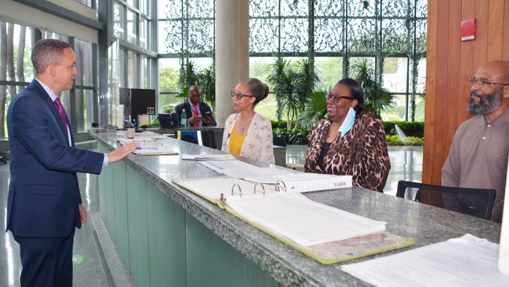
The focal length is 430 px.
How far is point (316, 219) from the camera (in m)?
1.04
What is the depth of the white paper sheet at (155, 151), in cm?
269.7
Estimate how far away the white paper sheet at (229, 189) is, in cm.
148.3
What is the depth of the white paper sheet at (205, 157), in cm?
248.7
